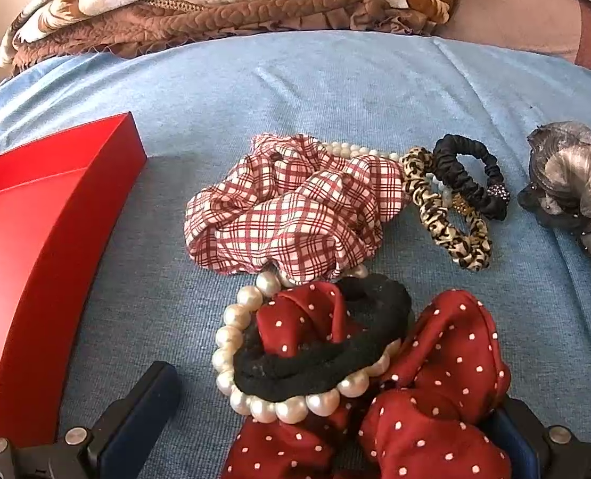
From where this photo was taken, how far away is the dark red polka-dot scrunchie located at (x=406, y=461)? (Use "skip" if it's out of view.)

6.1cm

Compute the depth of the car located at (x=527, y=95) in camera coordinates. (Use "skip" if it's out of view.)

skip

How far does the point at (x=510, y=431) lie from the point of view of this shot?

6.1cm

What distance is the point at (x=149, y=240) from the camera at?

14.7cm

